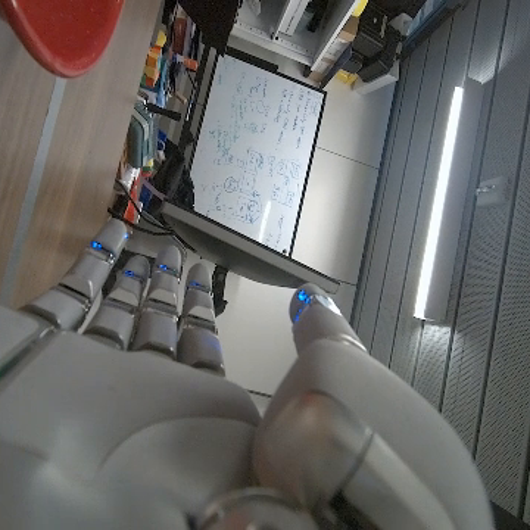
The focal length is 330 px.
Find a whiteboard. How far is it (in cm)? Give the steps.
Position in the image: (256, 140)
Endpoints: (197, 141), (309, 166)
Apparent size = √((309 - 197)² + (166 - 141)²) = 115 px
Actual size ≈ 73.4 cm
Distance = focal length × actual size / apparent size = 330 × 73.4 / 115 = 210.6 cm
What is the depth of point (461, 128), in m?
1.90
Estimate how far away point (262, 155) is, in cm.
206.0
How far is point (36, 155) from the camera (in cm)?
23.8
